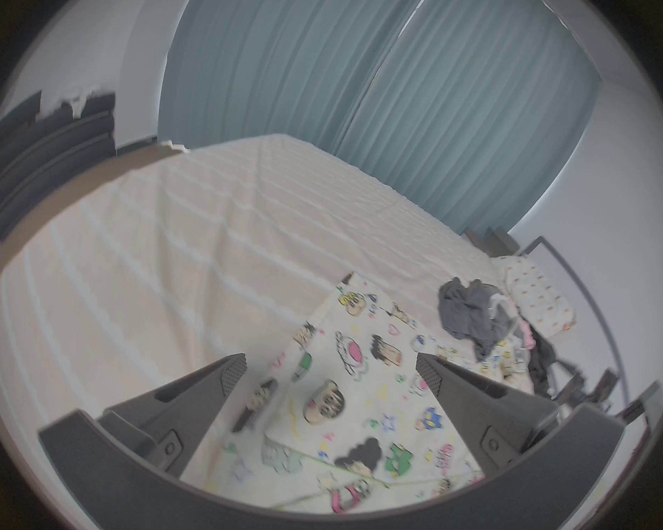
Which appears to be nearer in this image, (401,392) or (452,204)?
(401,392)

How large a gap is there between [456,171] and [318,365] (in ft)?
4.871

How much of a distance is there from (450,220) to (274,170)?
4.630 ft

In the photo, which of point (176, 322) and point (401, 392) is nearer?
point (176, 322)

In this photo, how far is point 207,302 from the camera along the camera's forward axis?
0.188m

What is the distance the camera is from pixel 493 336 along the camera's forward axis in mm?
348

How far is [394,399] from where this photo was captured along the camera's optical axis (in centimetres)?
20.3

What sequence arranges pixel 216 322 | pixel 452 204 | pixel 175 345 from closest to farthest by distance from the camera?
pixel 175 345
pixel 216 322
pixel 452 204

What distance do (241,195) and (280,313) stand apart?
0.280m

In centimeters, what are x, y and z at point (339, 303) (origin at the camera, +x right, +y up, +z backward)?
(1.2, -5.9, -27.6)

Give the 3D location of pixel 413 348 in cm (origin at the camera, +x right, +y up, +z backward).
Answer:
(13.9, -14.2, -27.7)

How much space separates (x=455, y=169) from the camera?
105.7 centimetres

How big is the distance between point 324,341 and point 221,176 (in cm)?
43.8

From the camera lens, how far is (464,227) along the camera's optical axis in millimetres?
1407

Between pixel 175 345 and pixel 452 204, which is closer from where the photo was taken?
pixel 175 345

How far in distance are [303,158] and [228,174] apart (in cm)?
41.4

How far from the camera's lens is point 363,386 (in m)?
0.201

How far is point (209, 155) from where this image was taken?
17.05 inches

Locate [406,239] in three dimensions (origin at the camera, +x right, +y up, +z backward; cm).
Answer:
(24.1, 8.2, -56.5)

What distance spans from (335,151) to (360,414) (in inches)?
52.68

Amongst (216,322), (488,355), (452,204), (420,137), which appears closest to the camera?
(216,322)

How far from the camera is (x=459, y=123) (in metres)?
0.847

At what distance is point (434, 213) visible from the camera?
130.7cm
